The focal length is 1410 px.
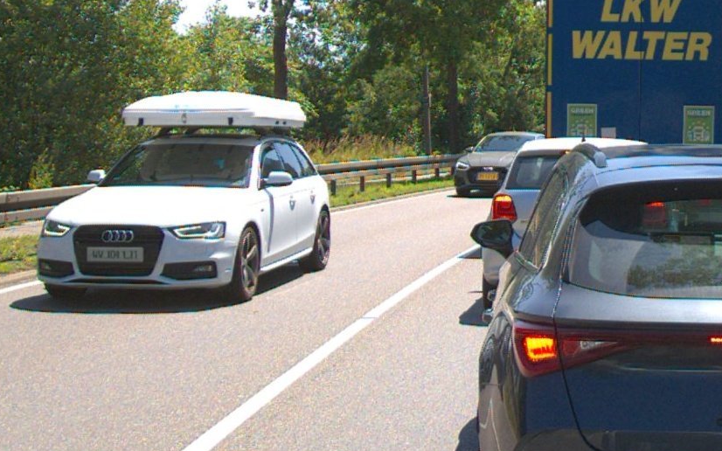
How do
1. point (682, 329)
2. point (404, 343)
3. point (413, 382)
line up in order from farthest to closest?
point (404, 343) → point (413, 382) → point (682, 329)

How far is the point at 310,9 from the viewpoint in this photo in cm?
2799

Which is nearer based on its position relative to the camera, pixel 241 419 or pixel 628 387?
pixel 628 387

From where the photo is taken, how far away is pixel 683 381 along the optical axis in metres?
3.88

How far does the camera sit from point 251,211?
13.1m

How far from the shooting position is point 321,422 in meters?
7.58

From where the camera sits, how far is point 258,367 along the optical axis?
933 cm

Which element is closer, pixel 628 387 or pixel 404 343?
pixel 628 387

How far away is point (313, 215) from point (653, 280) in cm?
1106

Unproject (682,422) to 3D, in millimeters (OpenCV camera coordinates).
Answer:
(868, 512, 3796)

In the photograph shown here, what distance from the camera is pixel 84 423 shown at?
757 centimetres

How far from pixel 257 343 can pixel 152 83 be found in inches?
871

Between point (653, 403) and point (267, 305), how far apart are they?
8.72m

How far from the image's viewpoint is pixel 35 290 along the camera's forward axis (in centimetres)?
1351

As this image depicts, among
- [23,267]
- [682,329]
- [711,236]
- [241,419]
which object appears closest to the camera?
[682,329]

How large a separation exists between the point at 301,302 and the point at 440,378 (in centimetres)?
380

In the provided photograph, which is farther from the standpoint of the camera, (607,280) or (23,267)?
(23,267)

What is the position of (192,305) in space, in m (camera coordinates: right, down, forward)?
(-1.44, 0.65, 12.56)

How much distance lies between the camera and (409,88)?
179 ft

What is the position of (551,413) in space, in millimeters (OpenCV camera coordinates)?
(528, 500, 3933)

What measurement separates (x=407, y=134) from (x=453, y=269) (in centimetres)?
3706

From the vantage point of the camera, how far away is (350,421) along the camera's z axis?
24.8ft

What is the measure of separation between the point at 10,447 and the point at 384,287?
7088 millimetres
